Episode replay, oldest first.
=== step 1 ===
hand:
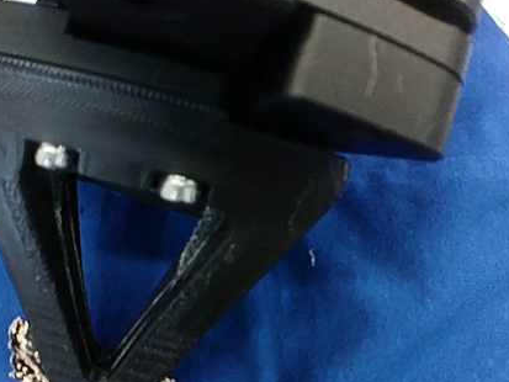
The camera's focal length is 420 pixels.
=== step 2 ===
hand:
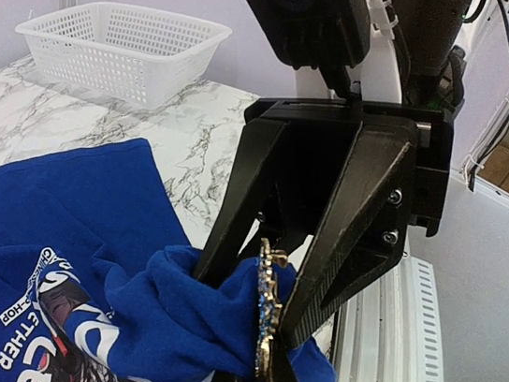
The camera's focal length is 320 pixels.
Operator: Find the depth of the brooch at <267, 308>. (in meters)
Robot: 0.074 meters
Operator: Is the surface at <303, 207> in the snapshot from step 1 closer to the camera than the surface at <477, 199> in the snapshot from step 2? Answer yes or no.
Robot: yes
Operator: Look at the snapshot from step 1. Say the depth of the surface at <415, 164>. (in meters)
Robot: 0.114 meters
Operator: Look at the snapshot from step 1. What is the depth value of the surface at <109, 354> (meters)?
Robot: 0.088 meters
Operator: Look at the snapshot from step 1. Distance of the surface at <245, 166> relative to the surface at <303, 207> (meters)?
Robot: 0.011 meters
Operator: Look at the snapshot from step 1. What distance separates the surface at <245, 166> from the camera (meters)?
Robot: 0.060 meters
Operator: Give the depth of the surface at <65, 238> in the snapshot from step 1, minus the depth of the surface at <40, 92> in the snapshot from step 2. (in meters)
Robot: -0.363 meters
